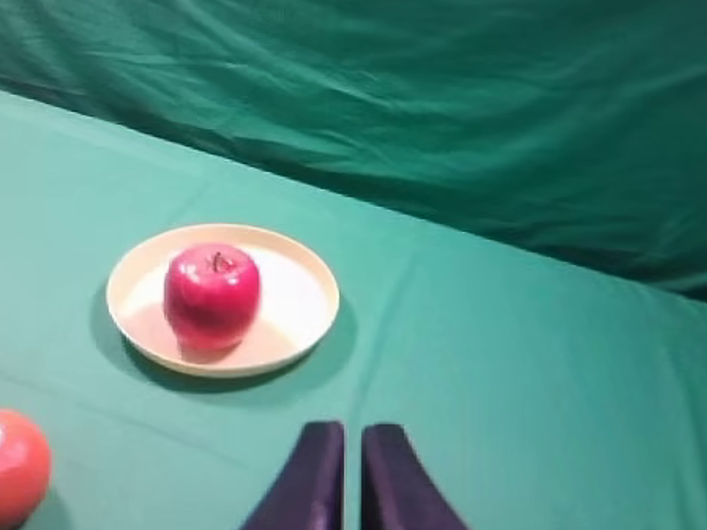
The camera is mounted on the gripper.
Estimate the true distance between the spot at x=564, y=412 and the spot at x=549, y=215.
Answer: 0.18 m
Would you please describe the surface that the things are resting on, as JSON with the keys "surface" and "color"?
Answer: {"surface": "cloth-covered table", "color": "green"}
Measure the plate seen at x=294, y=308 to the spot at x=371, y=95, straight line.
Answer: 0.19 m
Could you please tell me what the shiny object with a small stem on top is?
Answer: An apple
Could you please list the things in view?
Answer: Apple, plate, red round object, green cloth, gripper fingers
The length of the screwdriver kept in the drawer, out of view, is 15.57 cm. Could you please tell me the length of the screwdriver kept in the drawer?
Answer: 15.57 cm
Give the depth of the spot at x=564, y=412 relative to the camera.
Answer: 0.62 m
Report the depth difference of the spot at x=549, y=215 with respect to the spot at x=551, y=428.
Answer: 0.13 m
